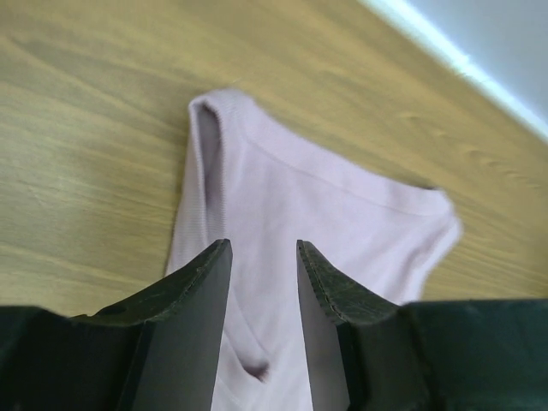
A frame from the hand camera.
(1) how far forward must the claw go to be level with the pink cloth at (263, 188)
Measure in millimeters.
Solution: 89 mm.
